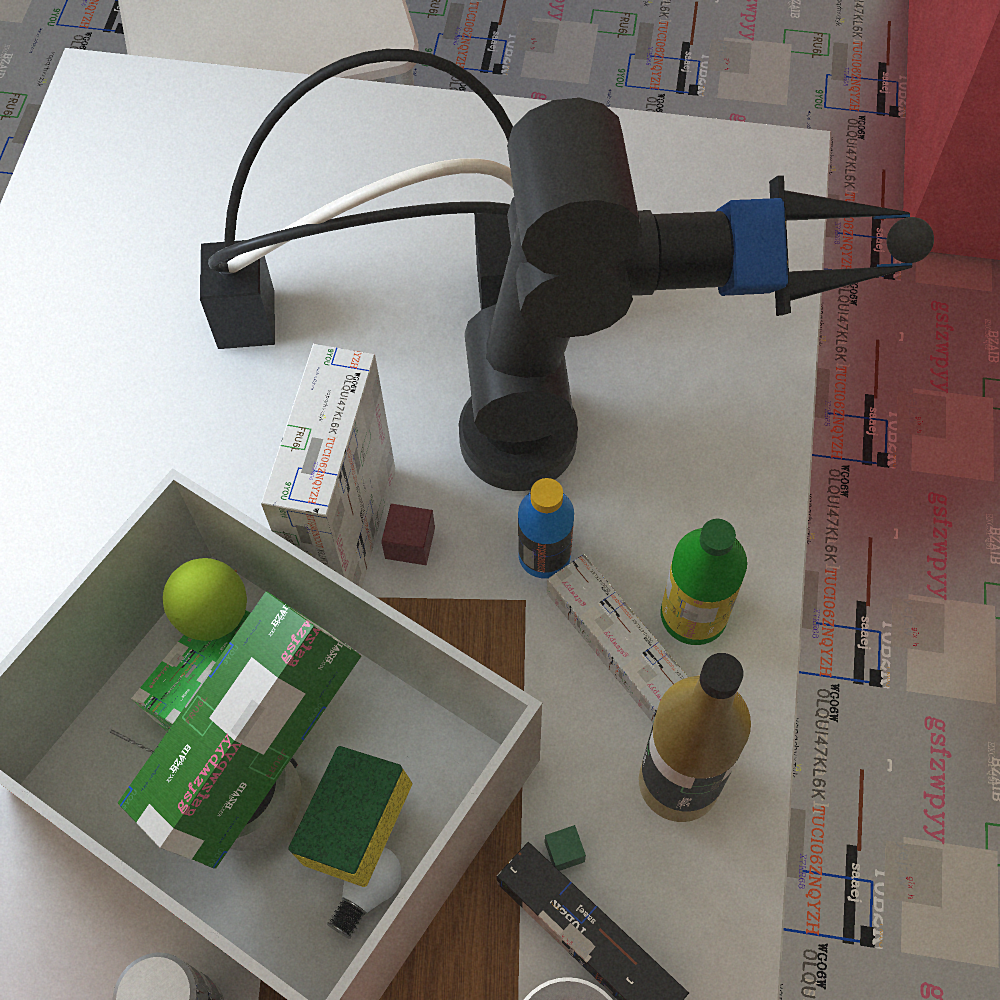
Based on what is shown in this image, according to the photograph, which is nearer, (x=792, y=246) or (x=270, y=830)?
(x=270, y=830)

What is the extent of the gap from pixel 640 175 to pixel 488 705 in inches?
28.03

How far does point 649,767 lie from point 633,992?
18.7cm

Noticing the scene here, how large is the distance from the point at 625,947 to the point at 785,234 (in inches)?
24.52

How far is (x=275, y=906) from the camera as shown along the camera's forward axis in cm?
119.1

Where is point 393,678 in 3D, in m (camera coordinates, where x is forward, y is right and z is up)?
(1.287, -0.103, -0.173)

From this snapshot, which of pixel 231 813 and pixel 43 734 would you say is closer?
pixel 231 813

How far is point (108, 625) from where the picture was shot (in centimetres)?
123.4

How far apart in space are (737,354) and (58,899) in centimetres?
87.6

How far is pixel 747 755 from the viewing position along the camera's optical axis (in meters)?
1.250

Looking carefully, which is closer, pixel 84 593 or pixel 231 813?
pixel 231 813

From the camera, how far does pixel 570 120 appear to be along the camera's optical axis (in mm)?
1028

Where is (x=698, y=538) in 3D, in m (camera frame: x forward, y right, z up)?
(1.178, 0.176, -0.034)

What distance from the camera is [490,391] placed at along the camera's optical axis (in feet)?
4.055

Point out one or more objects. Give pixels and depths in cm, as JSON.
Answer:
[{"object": "bottle", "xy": [545, 529], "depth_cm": 124.5}, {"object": "box", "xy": [333, 463], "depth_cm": 115.0}]

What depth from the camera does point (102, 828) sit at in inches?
48.22

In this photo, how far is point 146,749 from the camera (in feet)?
4.120

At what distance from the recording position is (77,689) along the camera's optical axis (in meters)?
1.246
